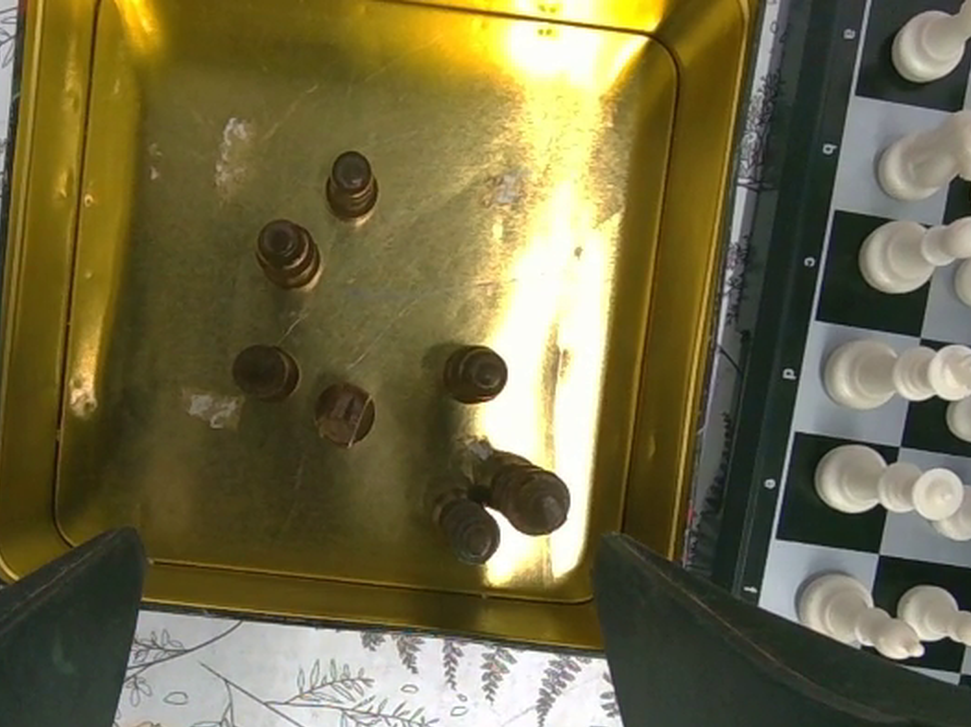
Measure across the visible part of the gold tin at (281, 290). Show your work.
Actual size ~ 16.9 cm
Edges: (3, 266), (709, 328)
Size in pixels = sqrt((709 - 3)**2 + (328 - 266)**2) = 709 px
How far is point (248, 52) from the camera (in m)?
0.224
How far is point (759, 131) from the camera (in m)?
0.231
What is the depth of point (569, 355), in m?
0.233
